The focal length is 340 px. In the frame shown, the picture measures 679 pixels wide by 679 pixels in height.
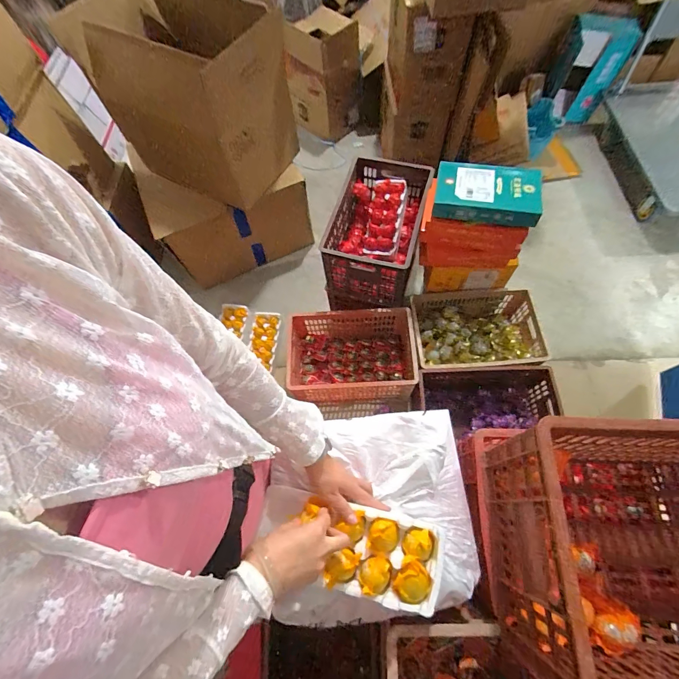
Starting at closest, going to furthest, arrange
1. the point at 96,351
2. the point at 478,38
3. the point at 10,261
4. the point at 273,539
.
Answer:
the point at 10,261 → the point at 96,351 → the point at 273,539 → the point at 478,38

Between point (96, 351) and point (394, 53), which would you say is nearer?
point (96, 351)

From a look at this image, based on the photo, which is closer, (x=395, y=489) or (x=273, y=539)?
(x=273, y=539)

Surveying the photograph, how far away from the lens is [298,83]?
1925 millimetres

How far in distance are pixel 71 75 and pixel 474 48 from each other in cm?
179.9

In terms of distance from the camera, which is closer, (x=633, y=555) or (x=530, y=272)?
(x=633, y=555)

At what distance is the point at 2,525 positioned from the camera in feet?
0.540

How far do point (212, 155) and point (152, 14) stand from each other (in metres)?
0.460

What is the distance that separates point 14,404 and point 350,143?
219.2 centimetres

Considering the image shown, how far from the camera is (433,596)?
46.3 cm

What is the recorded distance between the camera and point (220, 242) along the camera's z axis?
63.74 inches

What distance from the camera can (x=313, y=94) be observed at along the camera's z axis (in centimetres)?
195.7

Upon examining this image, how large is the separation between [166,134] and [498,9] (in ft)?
3.869

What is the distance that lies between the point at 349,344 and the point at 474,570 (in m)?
1.021

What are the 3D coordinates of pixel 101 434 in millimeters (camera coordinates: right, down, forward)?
(-142, 58, 209)

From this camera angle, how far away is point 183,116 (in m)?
1.247

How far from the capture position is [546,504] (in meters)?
0.391

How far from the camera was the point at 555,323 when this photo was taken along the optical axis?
5.066ft

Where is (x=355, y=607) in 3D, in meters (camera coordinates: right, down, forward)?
(0.027, 0.433, 0.531)

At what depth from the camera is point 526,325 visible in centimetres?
136.5

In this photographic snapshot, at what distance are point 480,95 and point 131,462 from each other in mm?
1969

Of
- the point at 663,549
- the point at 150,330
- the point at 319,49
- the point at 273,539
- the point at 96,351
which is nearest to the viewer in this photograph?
the point at 96,351

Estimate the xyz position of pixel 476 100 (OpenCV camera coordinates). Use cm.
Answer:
(64.0, -110.3, 164.0)
